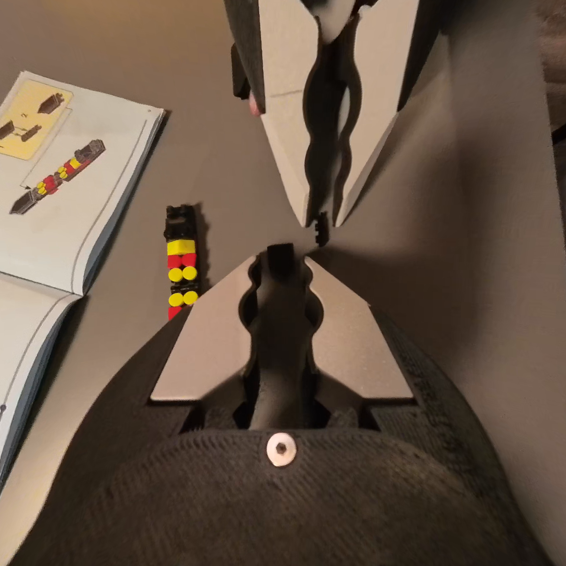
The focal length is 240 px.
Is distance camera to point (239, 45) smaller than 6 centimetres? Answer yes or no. no
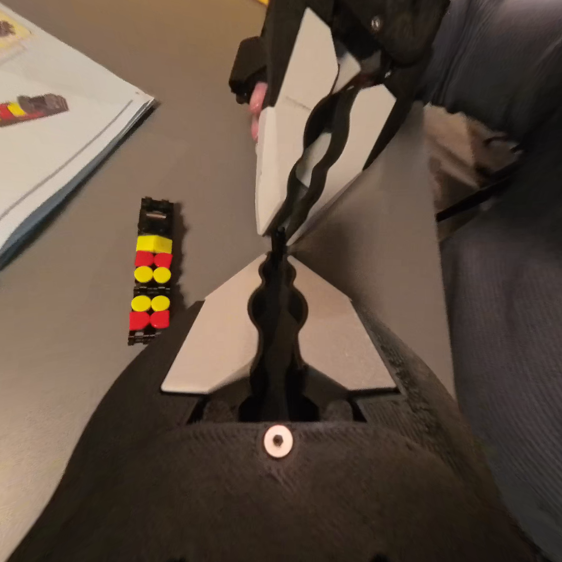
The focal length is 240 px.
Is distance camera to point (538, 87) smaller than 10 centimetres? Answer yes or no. no
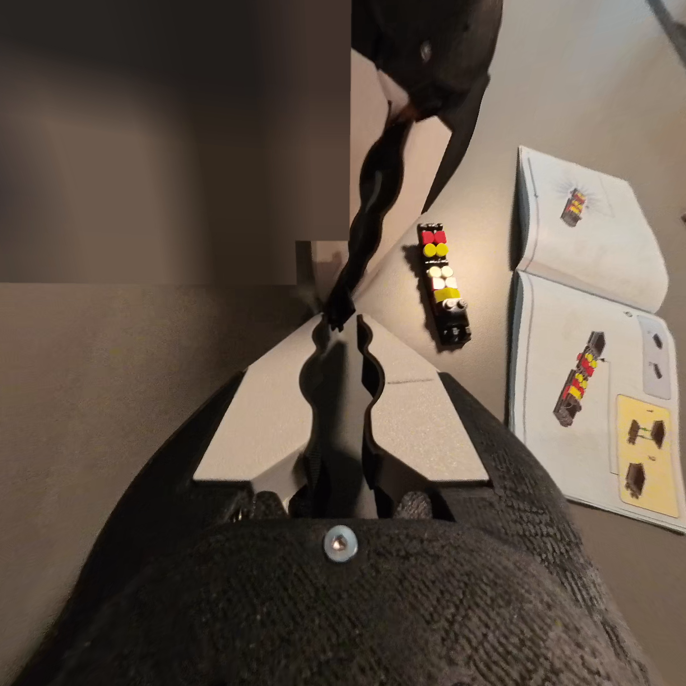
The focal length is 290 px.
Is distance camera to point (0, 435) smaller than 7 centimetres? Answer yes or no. no
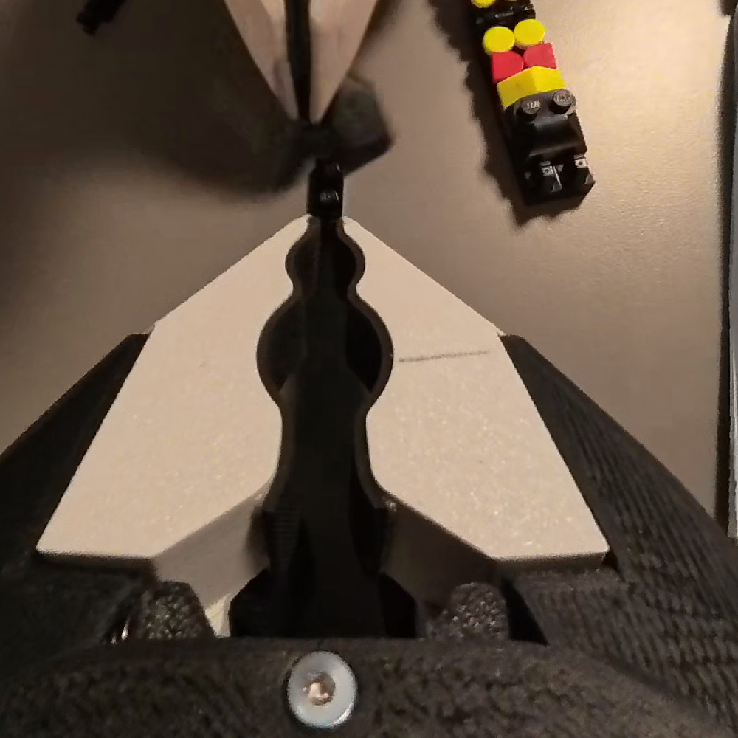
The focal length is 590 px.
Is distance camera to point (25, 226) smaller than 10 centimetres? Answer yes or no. no
